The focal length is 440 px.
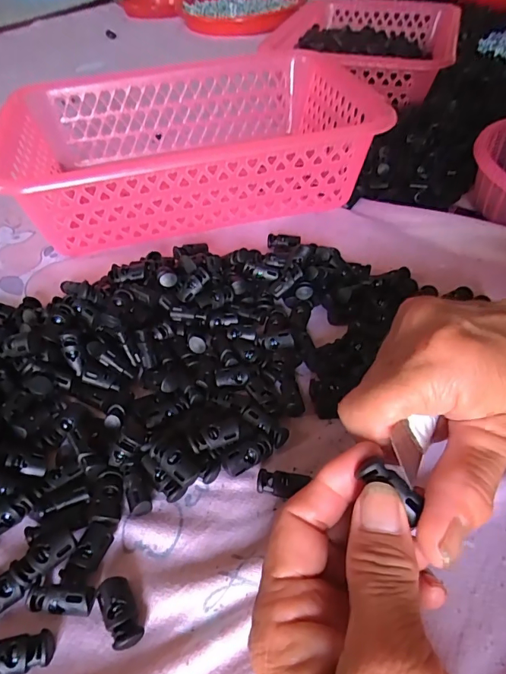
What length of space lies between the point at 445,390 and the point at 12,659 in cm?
20.2

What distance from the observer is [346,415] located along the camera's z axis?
7.28 inches

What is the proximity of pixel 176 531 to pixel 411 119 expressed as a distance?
0.465 metres

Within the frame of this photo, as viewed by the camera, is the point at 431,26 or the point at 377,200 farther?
the point at 431,26

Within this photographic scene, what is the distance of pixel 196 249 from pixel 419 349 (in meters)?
0.218

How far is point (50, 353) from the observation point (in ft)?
0.846

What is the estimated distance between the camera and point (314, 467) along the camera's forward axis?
0.770 feet

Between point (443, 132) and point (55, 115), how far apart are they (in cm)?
37.9

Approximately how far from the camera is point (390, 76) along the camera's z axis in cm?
49.8

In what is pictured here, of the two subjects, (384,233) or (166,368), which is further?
(384,233)

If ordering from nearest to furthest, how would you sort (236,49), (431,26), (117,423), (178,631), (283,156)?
(178,631), (117,423), (283,156), (431,26), (236,49)

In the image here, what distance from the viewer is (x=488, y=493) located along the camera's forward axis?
0.157 m

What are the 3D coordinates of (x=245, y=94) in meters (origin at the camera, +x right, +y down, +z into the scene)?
(-0.008, -0.243, 0.471)

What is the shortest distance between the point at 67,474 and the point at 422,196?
14.51 inches

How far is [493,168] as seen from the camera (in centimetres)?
36.2

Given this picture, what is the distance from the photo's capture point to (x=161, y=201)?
1.129 ft

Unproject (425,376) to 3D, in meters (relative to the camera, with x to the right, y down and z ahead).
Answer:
(0.065, 0.015, 0.169)

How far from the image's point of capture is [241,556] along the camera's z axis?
7.88 inches

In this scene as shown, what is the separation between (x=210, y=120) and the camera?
479mm

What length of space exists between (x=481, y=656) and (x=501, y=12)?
924mm

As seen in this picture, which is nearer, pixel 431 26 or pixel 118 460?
pixel 118 460

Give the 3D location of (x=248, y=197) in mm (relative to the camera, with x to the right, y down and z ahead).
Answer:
(-5, -109, 362)

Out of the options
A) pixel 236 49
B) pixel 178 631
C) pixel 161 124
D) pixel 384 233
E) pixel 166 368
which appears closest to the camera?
pixel 178 631
